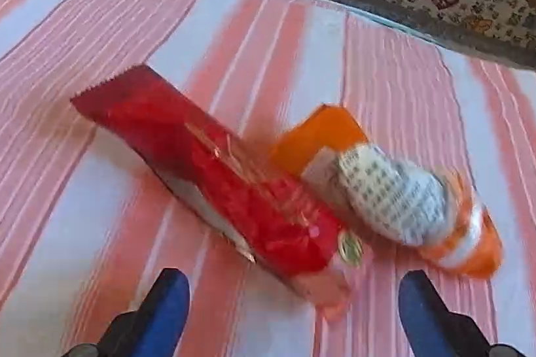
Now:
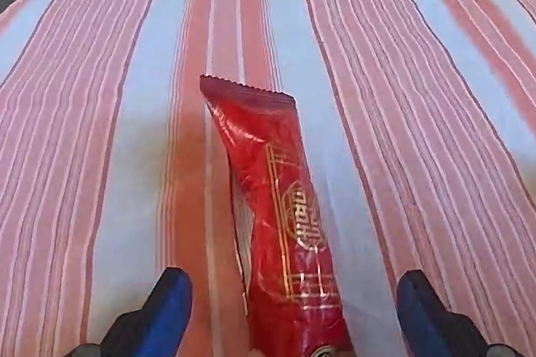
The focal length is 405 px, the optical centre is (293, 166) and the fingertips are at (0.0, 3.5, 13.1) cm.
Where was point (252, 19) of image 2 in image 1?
[278, 78]
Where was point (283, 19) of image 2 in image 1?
[310, 98]
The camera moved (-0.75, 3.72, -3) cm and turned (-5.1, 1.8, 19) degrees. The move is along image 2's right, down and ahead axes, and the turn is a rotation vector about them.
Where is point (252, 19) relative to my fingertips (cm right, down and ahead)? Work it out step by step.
In image 1: (278, 78)
Lens distortion: too large to triangulate
Depth by eye ≈ 23.9 cm
Right of the camera ≈ -2.5 cm
Down from the camera ≈ -9.2 cm
Offset = (right, down, depth) - fingertips = (-2.5, -9.2, 23.9) - (0.0, 3.5, 13.1) = (-2.5, -12.7, 10.8) cm
Between the fingers? no
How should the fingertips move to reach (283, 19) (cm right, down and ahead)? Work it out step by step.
In image 1: (310, 98)
Lens distortion: too large to triangulate
Depth by eye ≈ 24.1 cm
Right of the camera ≈ -0.7 cm
Down from the camera ≈ -9.2 cm
Offset = (right, down, depth) - fingertips = (-0.7, -9.2, 24.1) - (0.0, 3.5, 13.1) = (-0.7, -12.7, 11.0) cm
Between the fingers? no
